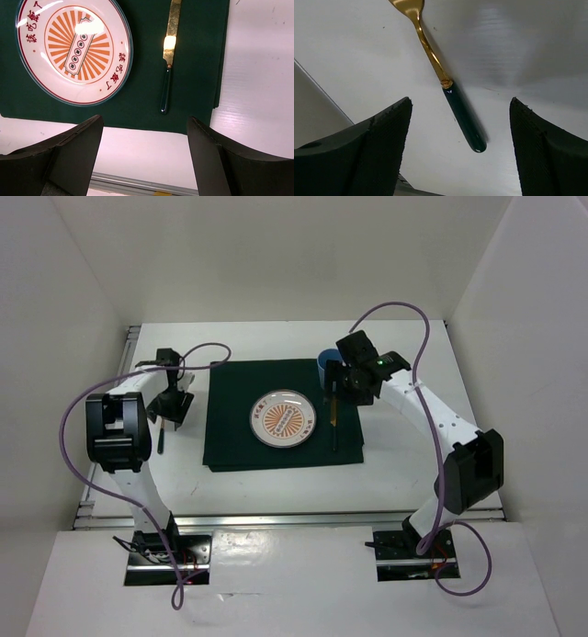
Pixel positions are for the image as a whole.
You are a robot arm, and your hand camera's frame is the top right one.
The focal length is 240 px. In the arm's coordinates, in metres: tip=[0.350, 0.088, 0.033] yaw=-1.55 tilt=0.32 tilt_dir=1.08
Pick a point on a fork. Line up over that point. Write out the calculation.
Fork: at (430, 51)
Going straight down, the gripper lands at: (467, 80)
Error right in the picture ≈ -0.024 m
Error up in the picture ≈ 0.022 m
Picture right, in the arm's axes = (cos(yaw), sin(yaw)) = (cos(-1.55), sin(-1.55)) = (0.021, -1.000)
Picture up, in the arm's axes = (-sin(yaw), cos(yaw)) = (1.000, 0.021)
Move = error right × picture right + error up × picture up = -0.024 × (0.021, -1.000) + 0.022 × (1.000, 0.021) = (0.021, 0.024) m
Target = tip + move = (0.350, 0.088) + (0.021, 0.024) = (0.371, 0.112) m
Length of the move = √(0.021² + 0.024²) = 0.032 m
Lined up before the move (within 0.02 m)? 0.032 ≥ 0.02, so no
